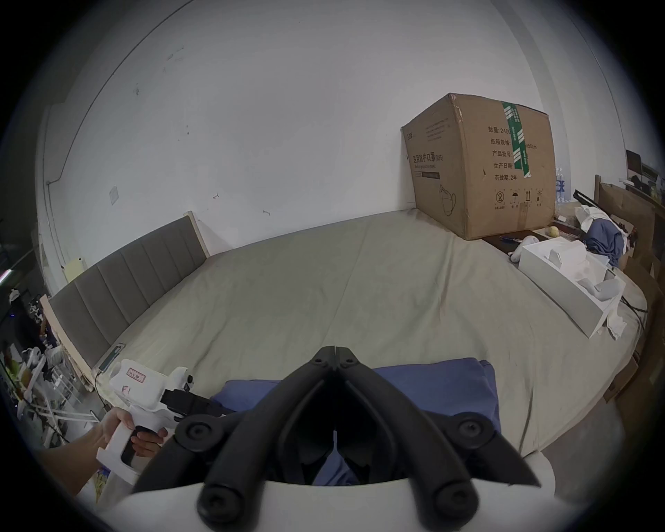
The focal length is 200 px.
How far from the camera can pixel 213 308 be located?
56.2 cm

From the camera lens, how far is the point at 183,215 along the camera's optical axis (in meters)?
1.22

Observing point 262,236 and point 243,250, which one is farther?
point 262,236

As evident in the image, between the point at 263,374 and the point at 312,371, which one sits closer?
the point at 312,371

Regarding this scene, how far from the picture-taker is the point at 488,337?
0.815ft

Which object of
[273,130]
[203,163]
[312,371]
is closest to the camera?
[312,371]

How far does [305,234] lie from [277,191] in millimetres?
349

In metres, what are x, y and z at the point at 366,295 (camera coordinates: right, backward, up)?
(0.080, -0.449, -0.068)

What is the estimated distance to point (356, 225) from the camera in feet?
3.27

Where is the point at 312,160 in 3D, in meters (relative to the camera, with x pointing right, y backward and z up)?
(-0.114, -1.046, 0.622)

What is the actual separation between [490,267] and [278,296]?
582 mm

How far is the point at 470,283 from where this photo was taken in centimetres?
37.9

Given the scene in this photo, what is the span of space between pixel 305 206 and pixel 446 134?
0.87 m

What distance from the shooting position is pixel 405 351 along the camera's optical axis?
285 millimetres

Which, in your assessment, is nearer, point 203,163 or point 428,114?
point 428,114

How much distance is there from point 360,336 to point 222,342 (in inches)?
12.77

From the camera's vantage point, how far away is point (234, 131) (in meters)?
0.96

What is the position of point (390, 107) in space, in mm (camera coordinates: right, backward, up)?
(340, -867, 922)

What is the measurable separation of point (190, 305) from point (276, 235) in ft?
2.48

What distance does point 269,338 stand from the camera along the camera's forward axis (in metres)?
0.39

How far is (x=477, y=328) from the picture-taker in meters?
0.27

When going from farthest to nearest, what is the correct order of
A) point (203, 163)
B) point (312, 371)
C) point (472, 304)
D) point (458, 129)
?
point (203, 163)
point (458, 129)
point (472, 304)
point (312, 371)

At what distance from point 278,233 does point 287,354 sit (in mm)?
1031
